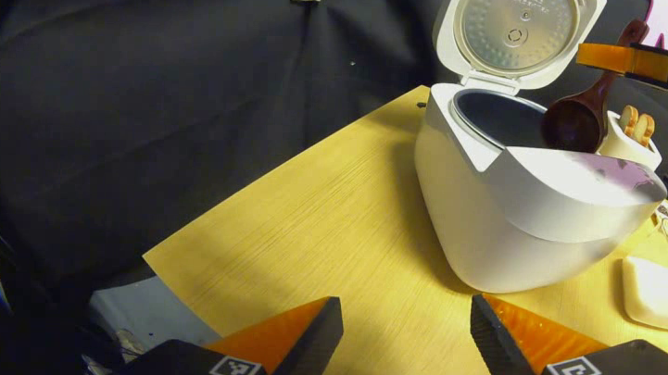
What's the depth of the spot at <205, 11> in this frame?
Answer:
Depth: 53.1 cm.
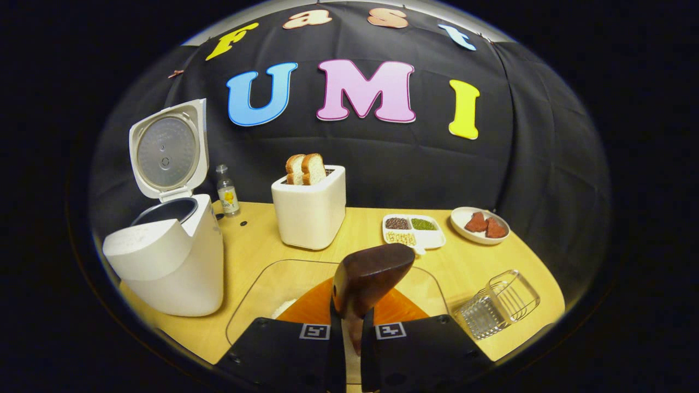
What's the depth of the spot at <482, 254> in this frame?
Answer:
Depth: 32.5 cm.
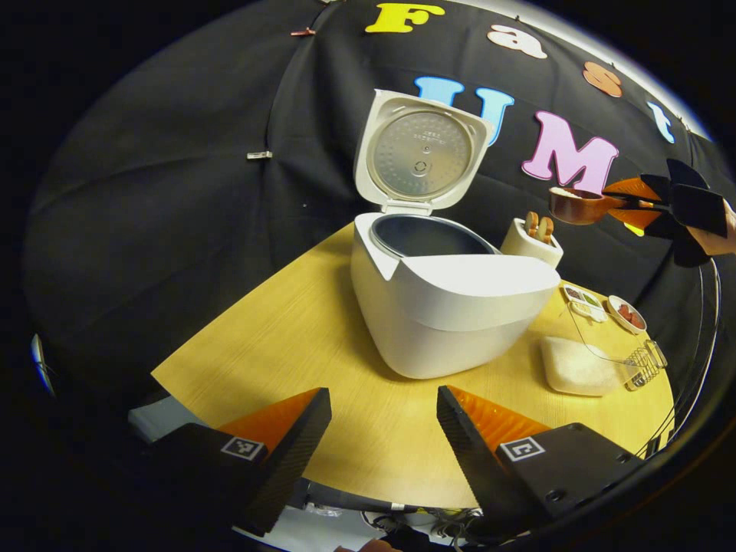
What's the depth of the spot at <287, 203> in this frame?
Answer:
Depth: 85.3 cm.
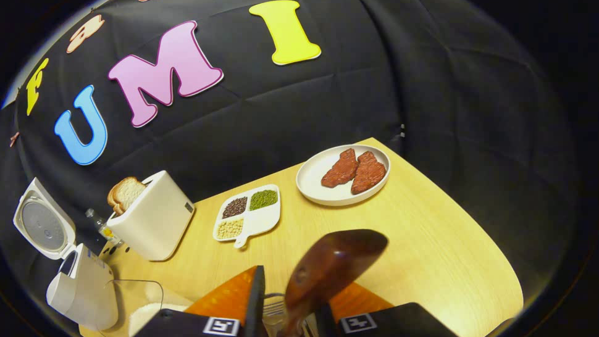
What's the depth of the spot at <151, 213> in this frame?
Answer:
Depth: 34.5 cm.
